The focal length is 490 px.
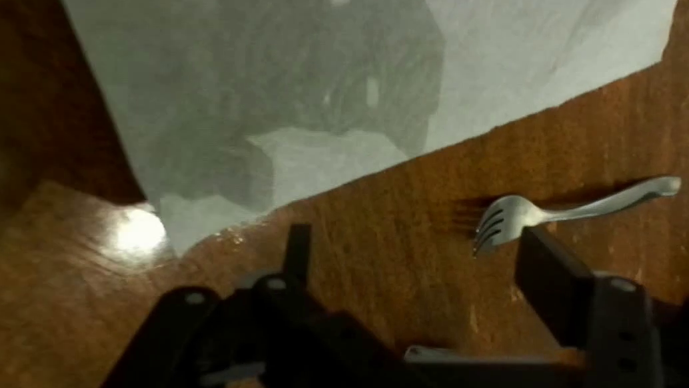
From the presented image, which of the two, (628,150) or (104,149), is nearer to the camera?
(104,149)

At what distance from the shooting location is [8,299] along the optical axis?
0.491 feet

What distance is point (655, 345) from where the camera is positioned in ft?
0.310

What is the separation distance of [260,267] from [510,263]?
0.470ft

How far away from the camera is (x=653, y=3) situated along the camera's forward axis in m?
0.261

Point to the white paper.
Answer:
(513,55)

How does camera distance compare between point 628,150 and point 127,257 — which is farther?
point 628,150

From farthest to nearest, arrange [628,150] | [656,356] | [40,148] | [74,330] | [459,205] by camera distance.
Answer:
1. [628,150]
2. [459,205]
3. [74,330]
4. [40,148]
5. [656,356]

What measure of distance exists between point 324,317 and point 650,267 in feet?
1.054

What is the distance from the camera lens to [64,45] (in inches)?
5.42

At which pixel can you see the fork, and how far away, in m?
(511,215), 0.252 m

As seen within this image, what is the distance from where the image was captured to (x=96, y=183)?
0.500ft

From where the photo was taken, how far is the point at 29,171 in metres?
0.142

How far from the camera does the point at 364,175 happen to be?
7.99 inches

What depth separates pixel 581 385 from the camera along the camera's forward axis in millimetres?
89

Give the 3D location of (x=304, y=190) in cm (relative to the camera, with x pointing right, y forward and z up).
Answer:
(-1.6, 19.1, 0.1)

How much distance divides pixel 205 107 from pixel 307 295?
0.264 ft

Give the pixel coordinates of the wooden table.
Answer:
(612, 142)

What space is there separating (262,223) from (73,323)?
0.238 ft

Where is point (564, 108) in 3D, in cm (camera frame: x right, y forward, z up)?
(11.0, 25.2, 4.3)
